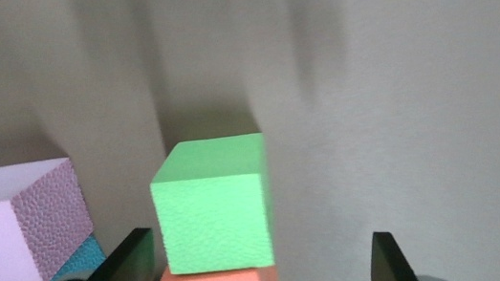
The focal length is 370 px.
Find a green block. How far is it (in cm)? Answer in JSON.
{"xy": [210, 186], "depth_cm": 19.3}
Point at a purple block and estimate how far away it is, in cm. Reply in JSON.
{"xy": [33, 220], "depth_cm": 22.2}
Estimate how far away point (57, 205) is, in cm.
24.2
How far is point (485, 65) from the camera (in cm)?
23.6
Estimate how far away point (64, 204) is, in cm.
24.9
